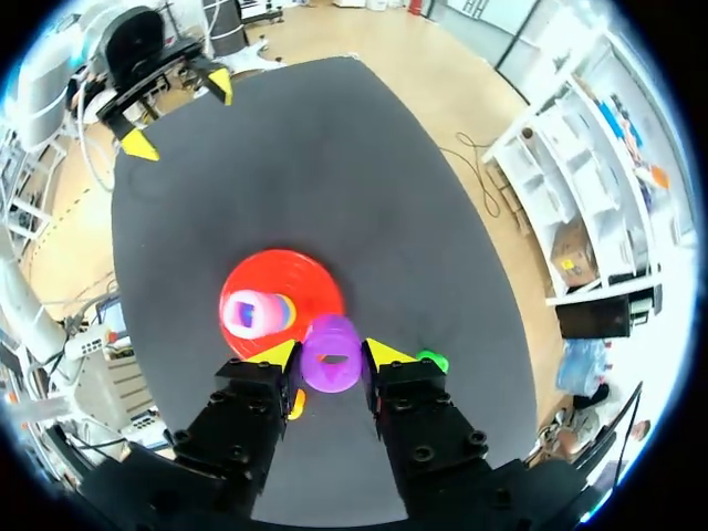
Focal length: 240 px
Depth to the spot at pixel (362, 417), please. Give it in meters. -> around 0.291 m
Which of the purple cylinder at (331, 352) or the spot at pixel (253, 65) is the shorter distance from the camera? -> the purple cylinder at (331, 352)
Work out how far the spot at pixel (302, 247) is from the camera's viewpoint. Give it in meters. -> around 0.335 m
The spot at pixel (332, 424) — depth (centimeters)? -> around 28.5 cm
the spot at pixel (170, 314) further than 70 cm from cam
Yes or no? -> no
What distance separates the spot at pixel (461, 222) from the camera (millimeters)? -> around 369 mm
